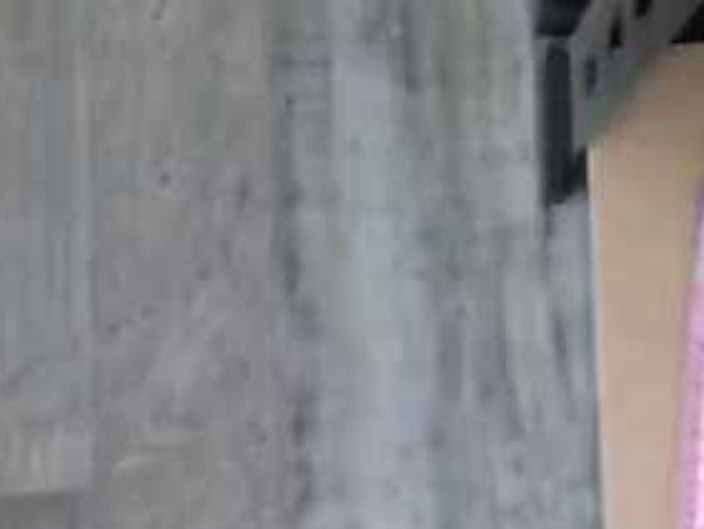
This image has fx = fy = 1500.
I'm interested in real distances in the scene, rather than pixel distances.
As the crow flies, the spot at pixel (214, 254) to the spot at pixel (657, 219) is 14.4cm.
Measured in 3D, the distance from the spot at pixel (98, 339) to the spot at pixel (329, 94) is 10.4cm.
A string stretched from the spot at pixel (464, 434) to the spot at pixel (176, 465) would measure 8.8cm.
